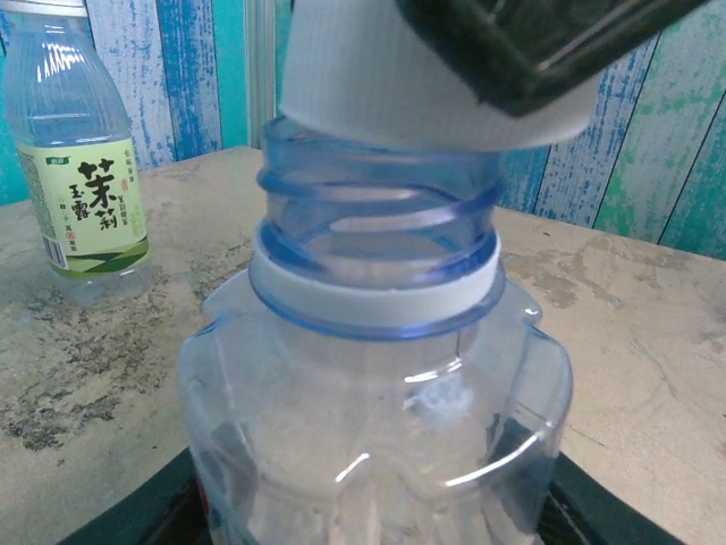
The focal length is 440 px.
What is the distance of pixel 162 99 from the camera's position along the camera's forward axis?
23.98 inches

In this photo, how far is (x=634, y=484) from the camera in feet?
0.74

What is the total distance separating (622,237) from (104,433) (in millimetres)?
552

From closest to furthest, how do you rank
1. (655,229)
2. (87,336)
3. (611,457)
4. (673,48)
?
1. (611,457)
2. (87,336)
3. (673,48)
4. (655,229)

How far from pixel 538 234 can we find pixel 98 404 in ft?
1.51

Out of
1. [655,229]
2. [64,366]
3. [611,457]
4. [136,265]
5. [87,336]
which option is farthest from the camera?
[655,229]

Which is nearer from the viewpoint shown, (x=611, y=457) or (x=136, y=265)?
(x=611, y=457)

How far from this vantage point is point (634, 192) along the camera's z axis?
1.850 ft

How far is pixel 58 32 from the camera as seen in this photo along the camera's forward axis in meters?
0.24

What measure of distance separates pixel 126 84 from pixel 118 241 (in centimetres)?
36.4

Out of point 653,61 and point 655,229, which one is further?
point 655,229

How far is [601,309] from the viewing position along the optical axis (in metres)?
0.38

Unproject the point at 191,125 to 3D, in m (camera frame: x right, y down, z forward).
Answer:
(-0.262, -0.222, 0.663)

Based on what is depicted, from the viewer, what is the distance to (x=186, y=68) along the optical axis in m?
0.63

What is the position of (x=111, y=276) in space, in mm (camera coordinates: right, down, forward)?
(-177, 2, 308)

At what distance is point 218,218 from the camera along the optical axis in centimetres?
47.5

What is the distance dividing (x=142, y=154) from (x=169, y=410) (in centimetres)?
47.7

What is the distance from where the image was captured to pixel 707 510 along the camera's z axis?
21.7 centimetres

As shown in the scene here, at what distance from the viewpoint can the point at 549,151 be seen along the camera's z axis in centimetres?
59.0

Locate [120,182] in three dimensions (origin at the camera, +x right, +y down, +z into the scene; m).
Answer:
(-0.160, -0.059, 0.287)

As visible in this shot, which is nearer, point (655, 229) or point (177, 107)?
point (655, 229)

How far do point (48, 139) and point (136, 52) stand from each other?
381 millimetres

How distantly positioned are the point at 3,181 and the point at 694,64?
76.0cm
